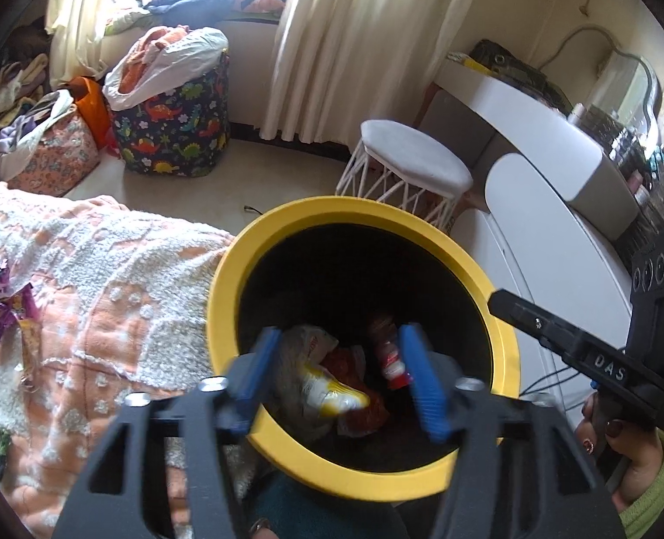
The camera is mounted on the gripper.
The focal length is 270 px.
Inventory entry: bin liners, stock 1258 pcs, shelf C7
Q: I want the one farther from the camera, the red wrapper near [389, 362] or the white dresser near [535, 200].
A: The white dresser
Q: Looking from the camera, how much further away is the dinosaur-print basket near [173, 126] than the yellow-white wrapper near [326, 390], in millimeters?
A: 432 mm
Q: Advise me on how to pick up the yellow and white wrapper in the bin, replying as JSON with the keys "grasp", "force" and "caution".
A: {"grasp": "pinch it from above between the two jaws", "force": "light", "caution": "avoid hitting the rim of the bin or snagging the items next to it"}
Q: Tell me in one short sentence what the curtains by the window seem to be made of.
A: The curtains seem to be made of fabric.
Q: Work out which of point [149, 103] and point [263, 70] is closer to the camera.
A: Point [149, 103]
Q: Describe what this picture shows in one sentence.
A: A gripper is held over a yellow-rimmed bin with wrappers and other litter inside, in a bedroom with a patterned blanket, a padded stool, a white dresser and full bags by the window.
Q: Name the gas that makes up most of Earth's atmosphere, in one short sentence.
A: Nitrogen makes up most of Earth's atmosphere.
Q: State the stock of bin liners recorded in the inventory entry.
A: 1258 pcs
